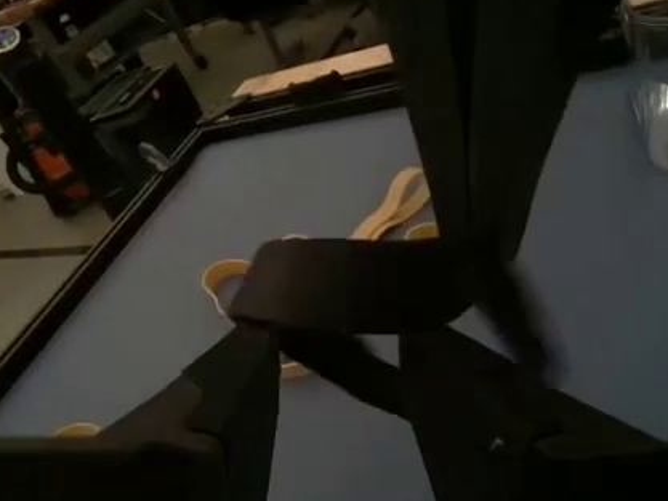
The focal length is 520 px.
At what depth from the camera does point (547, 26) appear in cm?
8.5

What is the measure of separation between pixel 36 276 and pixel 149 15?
7.109 feet

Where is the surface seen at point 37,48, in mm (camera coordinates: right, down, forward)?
(-1001, -682, 1666)

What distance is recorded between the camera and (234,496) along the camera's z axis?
2.48 inches

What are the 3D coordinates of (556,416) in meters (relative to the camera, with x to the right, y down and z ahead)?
(0.027, 0.020, 0.066)

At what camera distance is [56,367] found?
415 mm

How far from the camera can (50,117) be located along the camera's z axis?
1.75m

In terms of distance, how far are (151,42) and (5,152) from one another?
1.32m

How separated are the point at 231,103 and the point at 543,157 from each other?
0.64 meters

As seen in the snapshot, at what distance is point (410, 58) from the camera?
97mm

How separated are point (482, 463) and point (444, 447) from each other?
1.3 cm

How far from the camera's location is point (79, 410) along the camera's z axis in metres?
0.37

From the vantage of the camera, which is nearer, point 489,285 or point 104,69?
point 489,285

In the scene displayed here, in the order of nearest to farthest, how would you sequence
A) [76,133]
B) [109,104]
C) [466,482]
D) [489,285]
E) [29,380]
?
1. [466,482]
2. [489,285]
3. [29,380]
4. [76,133]
5. [109,104]

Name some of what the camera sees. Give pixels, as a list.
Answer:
- black rubber band (375, 280)

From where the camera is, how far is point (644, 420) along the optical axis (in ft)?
0.78

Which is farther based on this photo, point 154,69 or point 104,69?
point 104,69

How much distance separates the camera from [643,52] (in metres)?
0.44
